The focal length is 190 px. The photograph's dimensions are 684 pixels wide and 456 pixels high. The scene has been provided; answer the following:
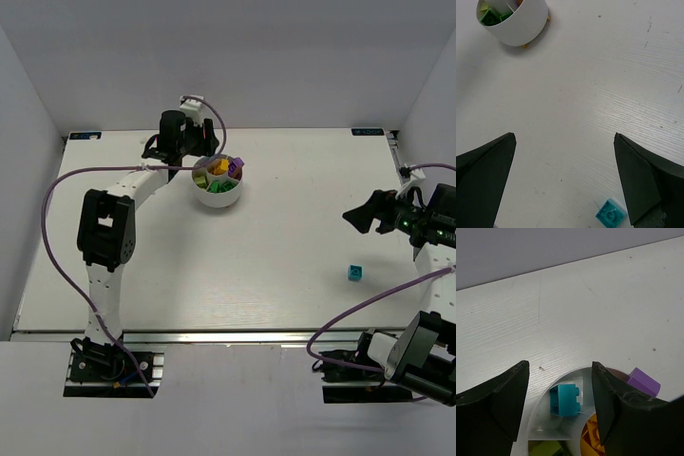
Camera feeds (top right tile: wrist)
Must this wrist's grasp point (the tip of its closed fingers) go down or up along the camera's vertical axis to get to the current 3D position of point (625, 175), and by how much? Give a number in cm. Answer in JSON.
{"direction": "down", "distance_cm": 2.1}

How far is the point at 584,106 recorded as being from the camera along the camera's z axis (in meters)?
0.355

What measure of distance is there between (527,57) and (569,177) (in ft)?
0.976

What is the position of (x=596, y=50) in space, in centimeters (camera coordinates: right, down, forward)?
(5.4, -12.9, 37.8)

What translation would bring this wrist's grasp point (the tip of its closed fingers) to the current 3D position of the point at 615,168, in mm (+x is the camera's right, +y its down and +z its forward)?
(79, 70, 150)

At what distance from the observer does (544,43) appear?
0.443m

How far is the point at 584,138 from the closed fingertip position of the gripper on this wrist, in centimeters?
19.1

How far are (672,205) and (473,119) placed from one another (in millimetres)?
496

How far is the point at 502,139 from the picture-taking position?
0.127 metres

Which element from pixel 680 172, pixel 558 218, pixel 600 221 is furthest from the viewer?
pixel 558 218

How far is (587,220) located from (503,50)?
1.462 ft

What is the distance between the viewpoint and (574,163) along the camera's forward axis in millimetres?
331

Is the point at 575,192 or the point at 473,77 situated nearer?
the point at 575,192

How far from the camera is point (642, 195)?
0.091 m

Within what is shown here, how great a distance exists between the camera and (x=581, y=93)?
14.37 inches

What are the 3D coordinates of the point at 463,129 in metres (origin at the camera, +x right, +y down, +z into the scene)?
(-0.275, 0.039, 0.479)

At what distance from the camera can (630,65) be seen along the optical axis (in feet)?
1.112

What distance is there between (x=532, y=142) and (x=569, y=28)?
26.7 cm

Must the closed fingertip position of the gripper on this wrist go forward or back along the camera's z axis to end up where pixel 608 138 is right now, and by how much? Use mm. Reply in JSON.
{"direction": "forward", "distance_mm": 169}

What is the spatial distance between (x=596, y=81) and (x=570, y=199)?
21.8cm

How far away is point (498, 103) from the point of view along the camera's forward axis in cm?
45.2

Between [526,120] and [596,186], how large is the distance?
7.78 inches

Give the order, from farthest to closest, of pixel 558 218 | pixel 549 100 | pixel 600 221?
pixel 549 100 > pixel 558 218 > pixel 600 221

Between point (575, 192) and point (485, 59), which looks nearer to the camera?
point (575, 192)

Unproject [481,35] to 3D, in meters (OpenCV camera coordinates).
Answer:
(-0.266, -0.236, 0.561)

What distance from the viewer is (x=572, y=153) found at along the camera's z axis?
0.337 m

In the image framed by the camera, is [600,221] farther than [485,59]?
No
